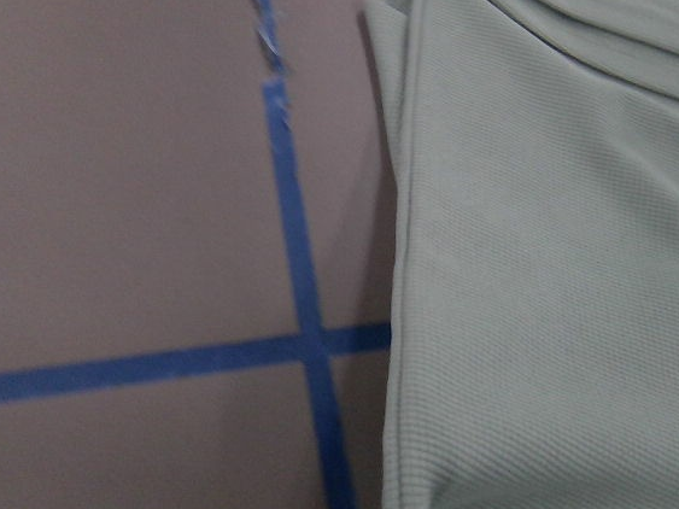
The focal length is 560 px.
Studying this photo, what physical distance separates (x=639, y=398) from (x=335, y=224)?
0.421ft

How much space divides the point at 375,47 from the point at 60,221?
0.505 feet

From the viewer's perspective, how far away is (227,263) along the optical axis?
0.710 feet

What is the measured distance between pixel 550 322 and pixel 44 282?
0.612ft

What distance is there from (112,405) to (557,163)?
0.651 feet

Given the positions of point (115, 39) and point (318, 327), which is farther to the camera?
point (115, 39)

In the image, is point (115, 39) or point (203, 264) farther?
point (115, 39)

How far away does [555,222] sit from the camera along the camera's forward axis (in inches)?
8.89

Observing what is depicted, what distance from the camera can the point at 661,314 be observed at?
211 mm

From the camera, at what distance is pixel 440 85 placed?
0.250m

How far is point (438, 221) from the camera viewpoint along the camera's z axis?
224 millimetres

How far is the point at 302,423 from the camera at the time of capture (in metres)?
0.197

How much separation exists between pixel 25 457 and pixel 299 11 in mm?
214

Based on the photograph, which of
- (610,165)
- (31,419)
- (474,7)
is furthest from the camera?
(474,7)

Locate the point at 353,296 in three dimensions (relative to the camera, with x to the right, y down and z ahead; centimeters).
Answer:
(0.6, 1.6, 21.5)

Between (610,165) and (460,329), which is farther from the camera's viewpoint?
(610,165)

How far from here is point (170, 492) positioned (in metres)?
0.187

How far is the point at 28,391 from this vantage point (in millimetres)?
194

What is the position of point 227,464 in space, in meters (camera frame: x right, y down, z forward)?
(-0.038, 0.071, 0.191)

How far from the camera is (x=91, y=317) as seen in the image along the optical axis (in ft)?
0.672

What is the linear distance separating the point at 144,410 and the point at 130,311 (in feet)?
0.118

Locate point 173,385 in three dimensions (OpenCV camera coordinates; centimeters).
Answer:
(-5.8, 4.6, 19.9)

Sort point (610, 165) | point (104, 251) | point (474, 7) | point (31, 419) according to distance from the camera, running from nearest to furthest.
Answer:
point (31, 419) → point (104, 251) → point (610, 165) → point (474, 7)
